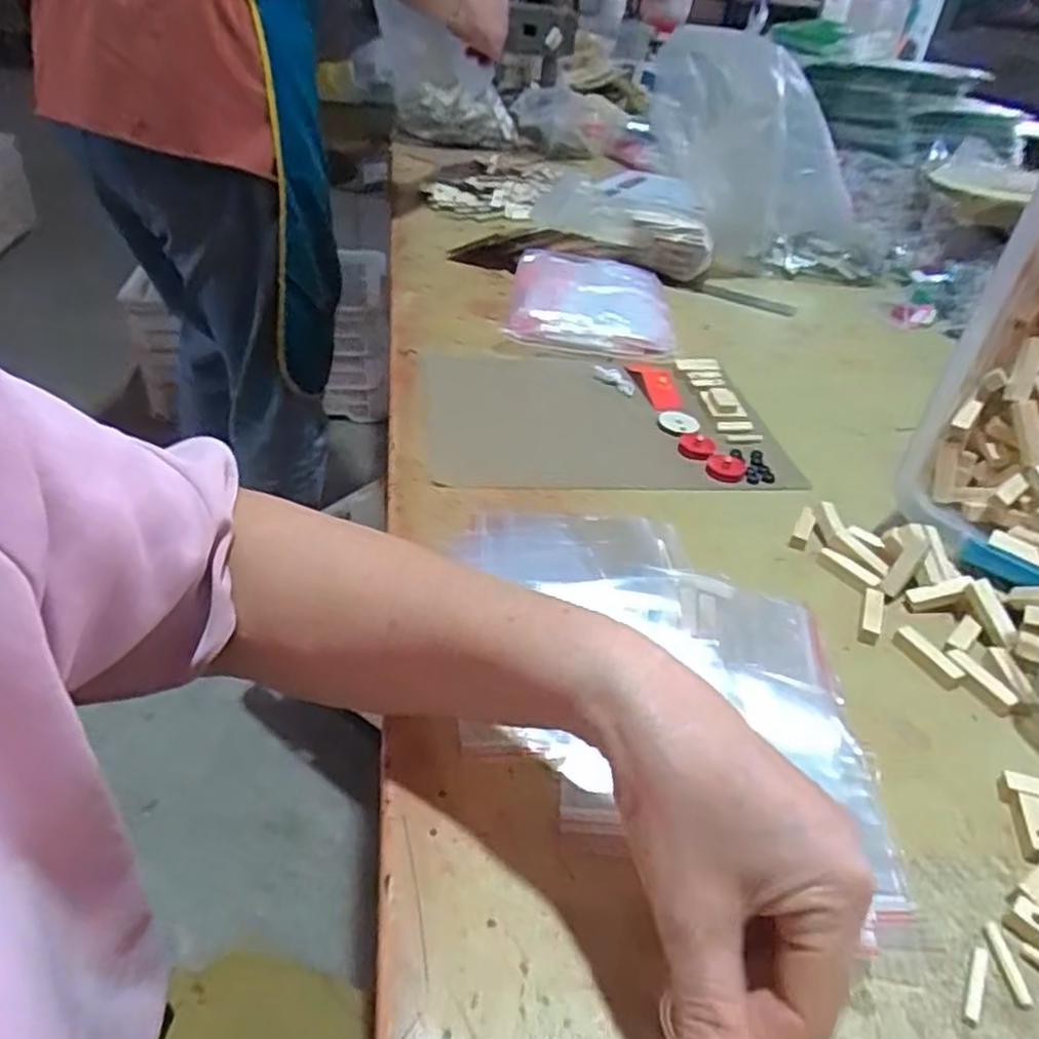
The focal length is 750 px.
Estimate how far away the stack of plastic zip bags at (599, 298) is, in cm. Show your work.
Opposite edges: (510, 295), (671, 320)
Physical span ~ 18.1 cm
Apparent span = sqrt((671 - 510)**2 + (320 - 295)**2) = 163 px
Distance = focal length * physical span / apparent span = 750 * 18.1 / 163 = 83.3 cm
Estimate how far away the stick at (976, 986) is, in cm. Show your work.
Opposite edges: (982, 945), (970, 1026)
Physical span ~ 3.2 cm
Apparent span = sqrt((982 - 970)**2 + (1026 - 945)**2) = 82 px
Distance = focal length * physical span / apparent span = 750 * 3.2 / 82 = 29.3 cm
